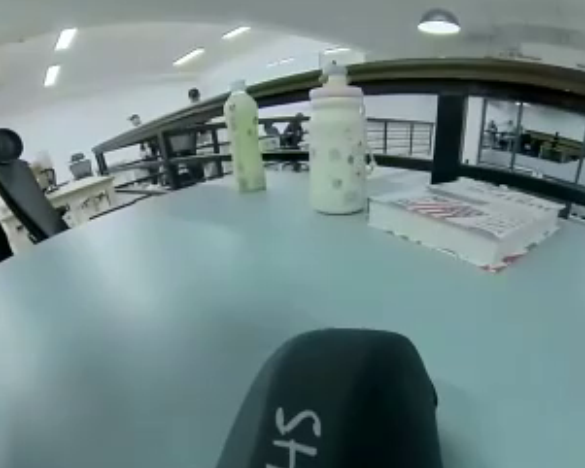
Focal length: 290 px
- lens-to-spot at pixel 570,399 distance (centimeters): 10.5
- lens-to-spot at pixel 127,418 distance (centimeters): 13.2
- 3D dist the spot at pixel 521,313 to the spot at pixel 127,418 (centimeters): 28.2
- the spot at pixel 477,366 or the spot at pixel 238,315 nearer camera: spot at pixel 477,366
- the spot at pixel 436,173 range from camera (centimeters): 68.2
